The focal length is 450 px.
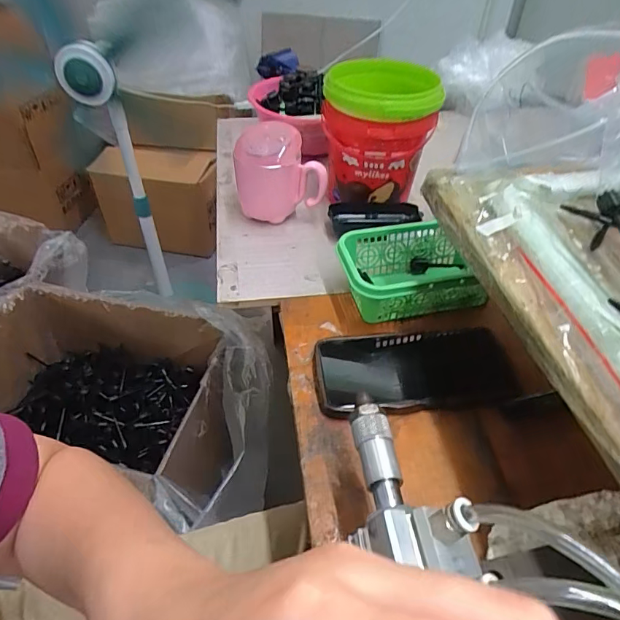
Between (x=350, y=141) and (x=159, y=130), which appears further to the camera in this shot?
(x=159, y=130)

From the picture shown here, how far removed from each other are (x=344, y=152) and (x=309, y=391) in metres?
0.293

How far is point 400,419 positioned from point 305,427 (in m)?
0.077

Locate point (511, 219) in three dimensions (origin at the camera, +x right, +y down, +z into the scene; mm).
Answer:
(137, -62, 305)

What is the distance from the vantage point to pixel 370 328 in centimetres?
42.3

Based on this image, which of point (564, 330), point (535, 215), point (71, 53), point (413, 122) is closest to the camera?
point (564, 330)

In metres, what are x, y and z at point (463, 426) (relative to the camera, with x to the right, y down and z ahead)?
(0.124, 0.094, 0.362)

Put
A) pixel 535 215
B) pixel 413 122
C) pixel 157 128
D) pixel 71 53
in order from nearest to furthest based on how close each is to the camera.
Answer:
1. pixel 535 215
2. pixel 413 122
3. pixel 71 53
4. pixel 157 128

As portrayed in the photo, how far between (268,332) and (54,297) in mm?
727

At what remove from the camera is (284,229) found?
552mm

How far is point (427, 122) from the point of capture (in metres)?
0.499

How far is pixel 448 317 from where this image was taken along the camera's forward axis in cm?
44.3

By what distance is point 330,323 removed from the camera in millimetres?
437

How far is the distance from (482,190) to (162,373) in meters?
0.731

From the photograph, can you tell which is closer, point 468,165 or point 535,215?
point 535,215

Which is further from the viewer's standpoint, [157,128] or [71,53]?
[157,128]

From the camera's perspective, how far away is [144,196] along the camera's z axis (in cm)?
113.7

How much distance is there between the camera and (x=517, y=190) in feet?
1.067

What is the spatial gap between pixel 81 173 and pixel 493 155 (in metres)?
1.629

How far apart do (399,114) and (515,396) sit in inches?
12.20

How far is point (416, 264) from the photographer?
0.482 metres

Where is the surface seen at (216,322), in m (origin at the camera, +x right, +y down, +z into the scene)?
(-0.168, 0.022, 0.800)

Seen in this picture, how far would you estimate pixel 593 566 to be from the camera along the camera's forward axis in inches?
6.64
